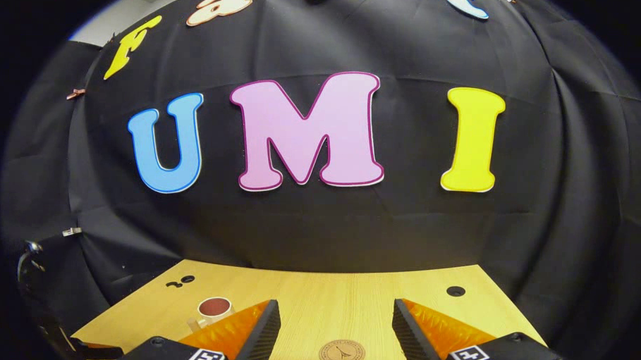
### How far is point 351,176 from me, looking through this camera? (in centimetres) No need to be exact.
54

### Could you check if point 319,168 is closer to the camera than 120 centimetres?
yes

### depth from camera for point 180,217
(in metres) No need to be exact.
0.63

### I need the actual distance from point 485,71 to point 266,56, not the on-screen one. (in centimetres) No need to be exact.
58

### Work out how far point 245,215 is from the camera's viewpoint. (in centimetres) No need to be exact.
60

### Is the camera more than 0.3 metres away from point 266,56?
yes

